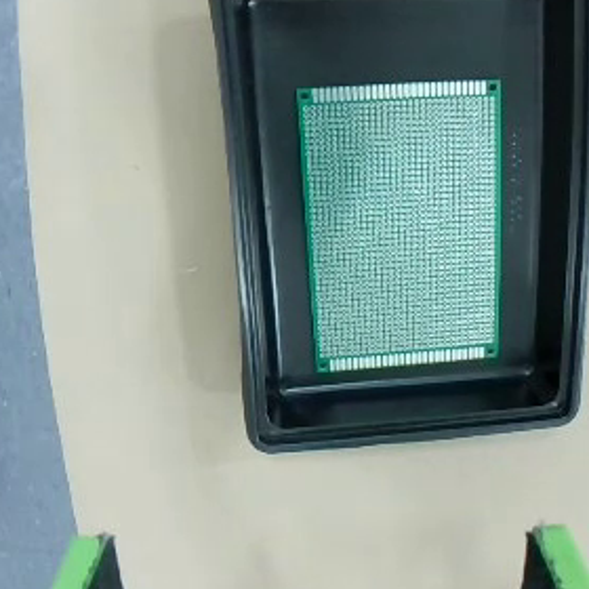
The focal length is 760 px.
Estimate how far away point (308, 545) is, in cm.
36.2
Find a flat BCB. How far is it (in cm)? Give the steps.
Position in the image: (402, 230)
Opposite edges: (398, 83), (414, 364)
Apparent size = √((414 - 398)² + (364 - 83)²) = 281 px
Actual size ≈ 11.8 cm
Depth = focal length · actual size / apparent size = 760 · 11.8 / 281 = 31.9 cm
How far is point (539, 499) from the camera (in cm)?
36.0
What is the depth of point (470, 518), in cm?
36.1
